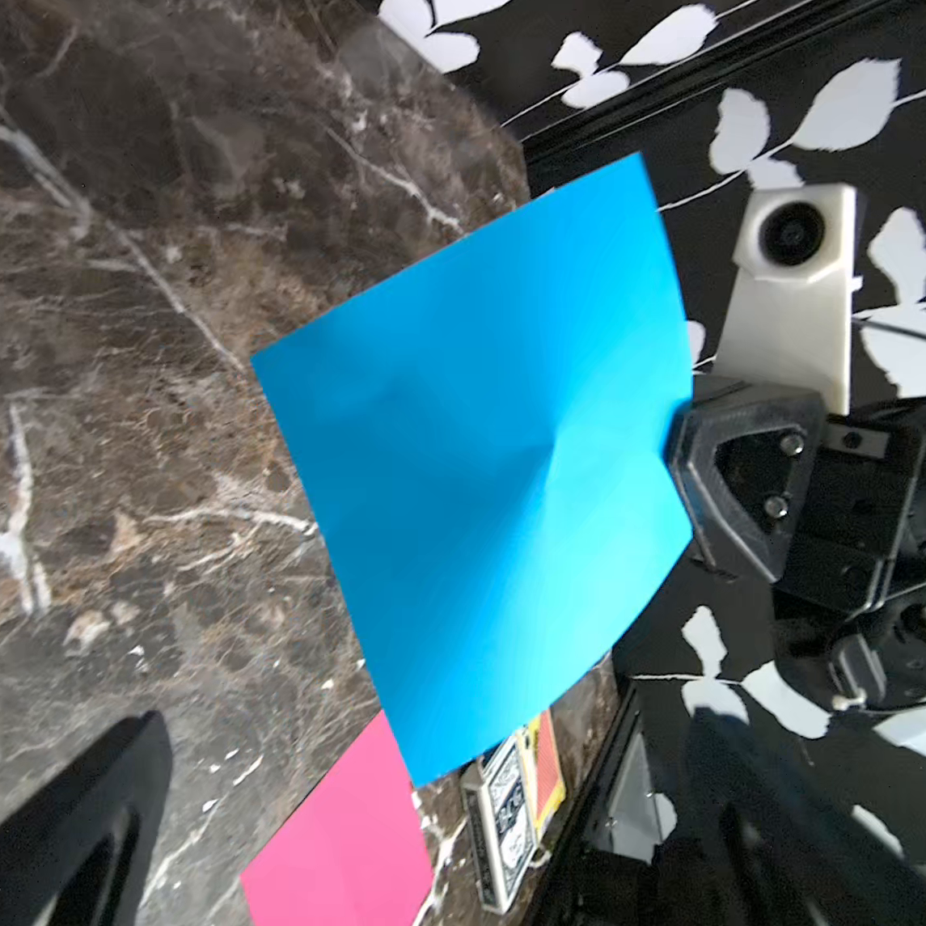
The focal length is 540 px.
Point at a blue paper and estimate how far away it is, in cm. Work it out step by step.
Location: (479, 399)
Edge pixels: (443, 251), (596, 661)
Size in pixels = sqrt((596 - 443)^2 + (661 - 251)^2) = 438 px
Real size: about 10.4 cm
Distance = focal length * real size / size in pixels = 540 * 10.4 / 438 = 12.8 cm
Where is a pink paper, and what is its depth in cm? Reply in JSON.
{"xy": [344, 871], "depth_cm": 29.2}
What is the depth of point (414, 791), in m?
0.349
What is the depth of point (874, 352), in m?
0.613
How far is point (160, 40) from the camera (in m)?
0.271
